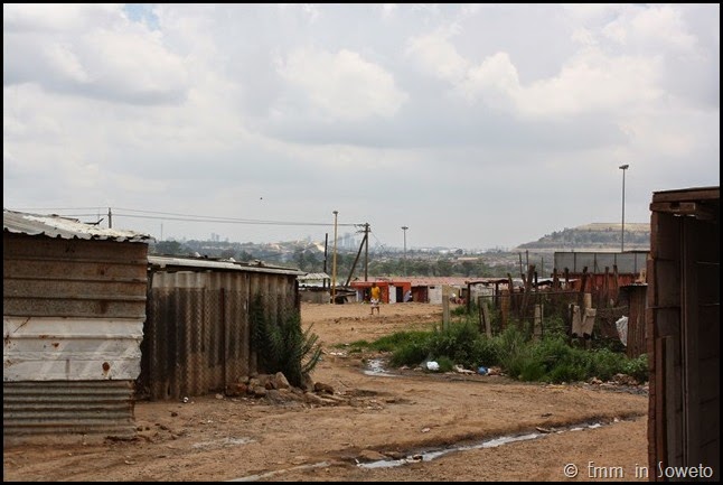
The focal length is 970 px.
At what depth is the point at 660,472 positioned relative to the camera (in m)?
8.38

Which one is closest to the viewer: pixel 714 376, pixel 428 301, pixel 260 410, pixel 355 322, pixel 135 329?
pixel 714 376

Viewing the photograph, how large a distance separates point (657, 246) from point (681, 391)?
1349 mm

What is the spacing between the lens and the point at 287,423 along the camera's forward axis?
13031 mm

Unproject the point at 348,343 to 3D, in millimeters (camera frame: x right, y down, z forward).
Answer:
(-391, 3060, 29594)

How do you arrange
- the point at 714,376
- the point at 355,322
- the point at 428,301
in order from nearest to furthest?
the point at 714,376 < the point at 355,322 < the point at 428,301

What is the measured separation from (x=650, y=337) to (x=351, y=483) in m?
3.11

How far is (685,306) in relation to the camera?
8.95 m

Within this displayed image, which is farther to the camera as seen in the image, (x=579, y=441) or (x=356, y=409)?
(x=356, y=409)

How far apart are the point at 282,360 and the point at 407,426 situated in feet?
12.9

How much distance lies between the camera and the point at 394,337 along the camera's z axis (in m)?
28.2

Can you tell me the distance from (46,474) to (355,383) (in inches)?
389

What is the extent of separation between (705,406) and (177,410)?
732 cm

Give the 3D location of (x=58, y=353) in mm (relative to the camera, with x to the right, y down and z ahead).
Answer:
(-3445, 1261, 11086)

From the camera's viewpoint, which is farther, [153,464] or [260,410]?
[260,410]

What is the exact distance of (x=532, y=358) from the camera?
68.3 feet

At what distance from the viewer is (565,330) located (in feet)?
76.3

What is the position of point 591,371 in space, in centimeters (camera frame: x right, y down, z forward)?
(483, 270, 2047)

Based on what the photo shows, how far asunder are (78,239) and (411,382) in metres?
9.79

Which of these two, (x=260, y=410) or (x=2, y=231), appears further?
(x=260, y=410)

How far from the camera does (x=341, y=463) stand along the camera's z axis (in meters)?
10.4

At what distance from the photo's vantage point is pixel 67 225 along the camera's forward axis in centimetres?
1196

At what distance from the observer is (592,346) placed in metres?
23.0
